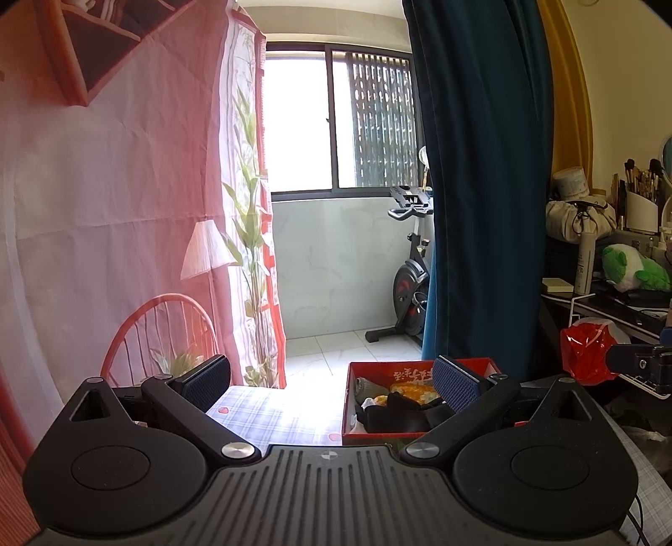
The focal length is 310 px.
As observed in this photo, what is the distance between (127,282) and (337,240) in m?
1.840

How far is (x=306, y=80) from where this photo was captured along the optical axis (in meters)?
2.020

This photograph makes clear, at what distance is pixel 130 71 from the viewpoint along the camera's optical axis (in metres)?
0.362

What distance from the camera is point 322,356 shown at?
2.008 m

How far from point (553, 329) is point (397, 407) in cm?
49.8

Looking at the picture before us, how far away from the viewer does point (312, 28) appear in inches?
68.76

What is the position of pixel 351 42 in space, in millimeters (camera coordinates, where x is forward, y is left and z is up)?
(1947, -161, 1919)

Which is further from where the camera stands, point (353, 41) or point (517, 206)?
point (353, 41)

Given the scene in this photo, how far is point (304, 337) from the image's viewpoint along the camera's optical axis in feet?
7.546

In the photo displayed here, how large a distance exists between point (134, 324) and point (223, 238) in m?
0.386

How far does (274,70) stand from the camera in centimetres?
195.6

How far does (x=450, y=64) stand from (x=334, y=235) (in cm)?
169.0

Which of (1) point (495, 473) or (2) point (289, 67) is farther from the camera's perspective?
(2) point (289, 67)

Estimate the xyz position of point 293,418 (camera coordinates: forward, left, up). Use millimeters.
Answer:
(648, 82, -297)

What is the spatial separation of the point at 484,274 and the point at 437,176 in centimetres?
24.3

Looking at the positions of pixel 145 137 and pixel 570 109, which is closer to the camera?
pixel 145 137

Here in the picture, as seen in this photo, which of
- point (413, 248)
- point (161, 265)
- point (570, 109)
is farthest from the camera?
point (413, 248)

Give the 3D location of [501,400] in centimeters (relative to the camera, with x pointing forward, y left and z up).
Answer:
(7.9, -5.0, -3.4)

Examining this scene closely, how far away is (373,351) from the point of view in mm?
2021

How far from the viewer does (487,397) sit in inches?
3.21

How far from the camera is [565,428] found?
5.6 cm

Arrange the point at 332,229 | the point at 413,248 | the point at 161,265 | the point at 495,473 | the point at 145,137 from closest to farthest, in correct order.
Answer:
the point at 495,473 < the point at 145,137 < the point at 161,265 < the point at 413,248 < the point at 332,229

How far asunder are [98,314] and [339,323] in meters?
2.018
